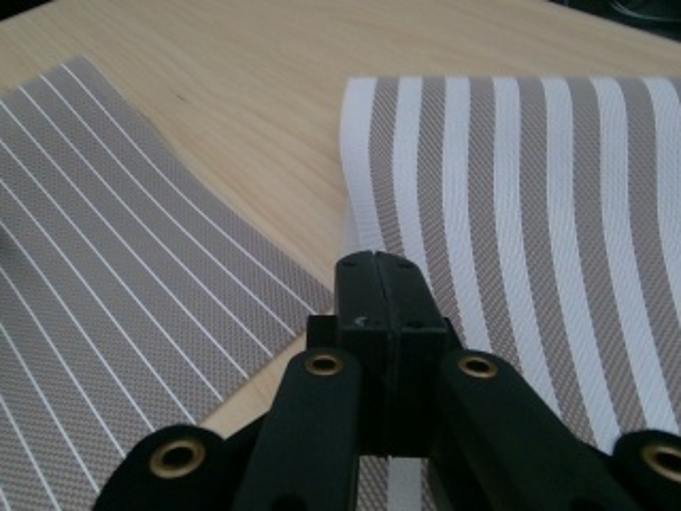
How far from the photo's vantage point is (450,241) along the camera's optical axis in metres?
0.216

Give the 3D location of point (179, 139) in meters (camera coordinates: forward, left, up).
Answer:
(0.269, 0.095, 0.068)

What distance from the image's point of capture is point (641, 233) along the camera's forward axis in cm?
21.2

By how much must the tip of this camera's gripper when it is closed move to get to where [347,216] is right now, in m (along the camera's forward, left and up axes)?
(0.115, 0.002, 0.026)

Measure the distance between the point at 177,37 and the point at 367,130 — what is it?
0.630 ft

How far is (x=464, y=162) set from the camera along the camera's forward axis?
0.232 metres

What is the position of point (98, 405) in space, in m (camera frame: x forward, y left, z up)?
(0.179, 0.095, -0.059)

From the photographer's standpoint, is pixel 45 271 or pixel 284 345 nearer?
pixel 284 345

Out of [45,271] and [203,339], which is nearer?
[203,339]

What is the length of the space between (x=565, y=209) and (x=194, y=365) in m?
0.181

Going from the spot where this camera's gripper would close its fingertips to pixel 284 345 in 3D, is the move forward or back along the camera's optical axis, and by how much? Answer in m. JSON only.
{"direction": "forward", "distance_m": 0.077}

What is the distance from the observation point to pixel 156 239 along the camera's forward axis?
0.226 m

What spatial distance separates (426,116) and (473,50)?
9.8 centimetres

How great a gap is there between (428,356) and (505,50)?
0.285 meters

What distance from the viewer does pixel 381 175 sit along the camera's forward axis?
0.234 m

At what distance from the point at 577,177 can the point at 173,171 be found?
209mm

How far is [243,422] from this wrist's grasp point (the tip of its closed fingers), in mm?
92

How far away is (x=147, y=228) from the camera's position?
231 millimetres

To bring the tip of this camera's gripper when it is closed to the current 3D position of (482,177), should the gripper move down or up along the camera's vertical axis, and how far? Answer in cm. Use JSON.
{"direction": "up", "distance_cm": 4.5}

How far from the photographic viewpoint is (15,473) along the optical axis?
0.166m

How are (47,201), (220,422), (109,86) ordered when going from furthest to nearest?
(109,86), (47,201), (220,422)

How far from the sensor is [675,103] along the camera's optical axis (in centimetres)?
22.3

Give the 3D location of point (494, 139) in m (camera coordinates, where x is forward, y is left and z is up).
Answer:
(0.232, -0.076, 0.058)

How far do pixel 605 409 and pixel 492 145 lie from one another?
0.128 m

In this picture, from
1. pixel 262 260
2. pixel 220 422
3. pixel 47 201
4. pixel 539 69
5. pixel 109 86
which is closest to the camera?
pixel 220 422

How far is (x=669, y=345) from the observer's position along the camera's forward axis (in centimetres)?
18.2

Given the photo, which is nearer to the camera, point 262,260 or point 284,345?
point 284,345
